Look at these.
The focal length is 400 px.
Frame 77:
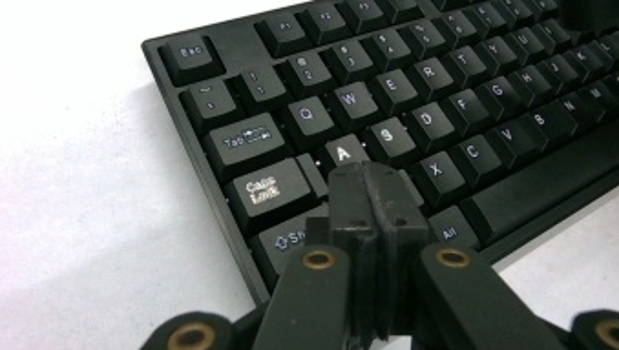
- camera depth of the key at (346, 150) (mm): 136
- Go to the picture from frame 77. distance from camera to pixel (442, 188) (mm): 136
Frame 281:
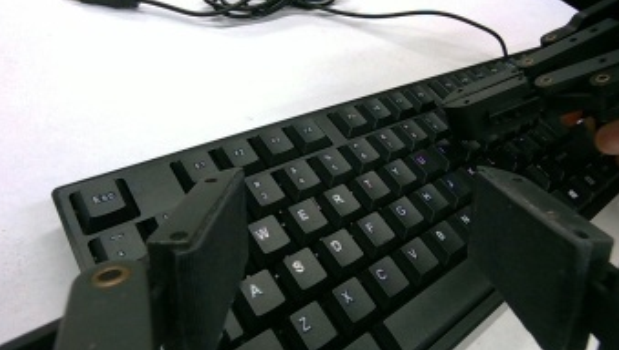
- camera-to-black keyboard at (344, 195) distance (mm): 178
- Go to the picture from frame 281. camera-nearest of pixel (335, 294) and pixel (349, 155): pixel (335, 294)
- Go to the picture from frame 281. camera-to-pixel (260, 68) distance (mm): 258
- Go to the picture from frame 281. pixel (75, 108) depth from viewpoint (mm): 203
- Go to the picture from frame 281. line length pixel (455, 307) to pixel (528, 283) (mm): 86
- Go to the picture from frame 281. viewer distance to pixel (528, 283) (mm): 79
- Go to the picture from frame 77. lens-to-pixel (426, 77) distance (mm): 156
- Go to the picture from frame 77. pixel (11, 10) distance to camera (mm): 169
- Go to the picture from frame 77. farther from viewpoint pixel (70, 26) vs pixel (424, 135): pixel (70, 26)
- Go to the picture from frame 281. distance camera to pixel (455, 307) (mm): 158
